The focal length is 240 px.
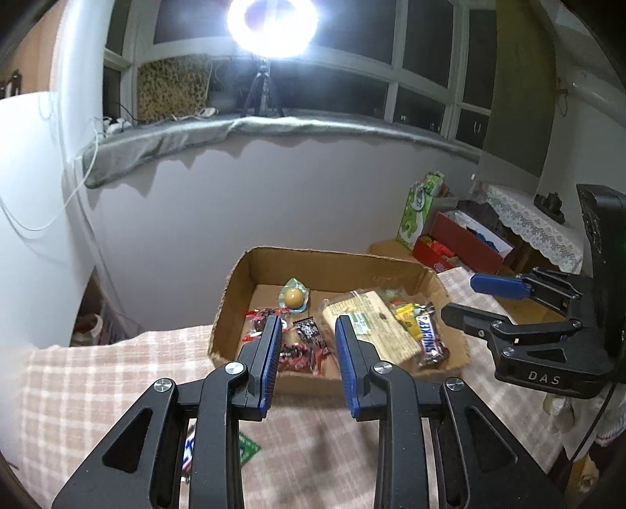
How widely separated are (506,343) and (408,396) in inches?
3.55

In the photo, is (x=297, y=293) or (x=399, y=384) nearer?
(x=399, y=384)

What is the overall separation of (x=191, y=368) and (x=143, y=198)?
0.481 metres

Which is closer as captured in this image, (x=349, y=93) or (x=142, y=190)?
(x=142, y=190)

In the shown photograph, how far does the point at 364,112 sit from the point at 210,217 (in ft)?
4.258

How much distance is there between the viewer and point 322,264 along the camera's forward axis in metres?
0.322

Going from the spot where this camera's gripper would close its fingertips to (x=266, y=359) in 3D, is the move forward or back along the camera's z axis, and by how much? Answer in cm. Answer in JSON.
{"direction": "back", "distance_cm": 4.5}

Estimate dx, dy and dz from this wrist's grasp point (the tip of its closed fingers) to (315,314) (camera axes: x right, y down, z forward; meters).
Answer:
(0.009, 0.034, 0.173)

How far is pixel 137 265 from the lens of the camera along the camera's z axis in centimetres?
57.9

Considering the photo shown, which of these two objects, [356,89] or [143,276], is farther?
[356,89]

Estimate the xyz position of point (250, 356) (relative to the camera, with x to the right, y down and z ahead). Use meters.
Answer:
(-0.023, 0.038, 0.087)

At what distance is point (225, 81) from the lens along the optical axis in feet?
2.869

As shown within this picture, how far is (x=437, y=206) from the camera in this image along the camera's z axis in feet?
2.627

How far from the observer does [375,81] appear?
1.221 meters

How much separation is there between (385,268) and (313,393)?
192 mm

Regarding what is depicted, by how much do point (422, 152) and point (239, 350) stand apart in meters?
0.868

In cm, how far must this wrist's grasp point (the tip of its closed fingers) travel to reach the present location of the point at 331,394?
12.7

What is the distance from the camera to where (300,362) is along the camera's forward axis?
0.697 ft

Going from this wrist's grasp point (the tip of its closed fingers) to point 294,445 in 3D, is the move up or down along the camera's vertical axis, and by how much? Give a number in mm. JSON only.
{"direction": "down", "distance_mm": 138}

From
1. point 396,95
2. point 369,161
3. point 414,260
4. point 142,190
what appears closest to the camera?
point 142,190

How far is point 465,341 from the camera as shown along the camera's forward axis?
0.209 meters

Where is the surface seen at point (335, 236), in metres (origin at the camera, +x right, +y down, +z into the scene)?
(0.090, -0.082, 0.822)

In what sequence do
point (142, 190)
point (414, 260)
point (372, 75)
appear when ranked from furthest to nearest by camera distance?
point (372, 75) → point (414, 260) → point (142, 190)

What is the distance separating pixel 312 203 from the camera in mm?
710

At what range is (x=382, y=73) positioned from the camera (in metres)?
1.178

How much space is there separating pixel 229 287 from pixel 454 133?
224.2cm

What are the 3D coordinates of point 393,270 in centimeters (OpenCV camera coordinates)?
(11.9, 1.4, 32.4)
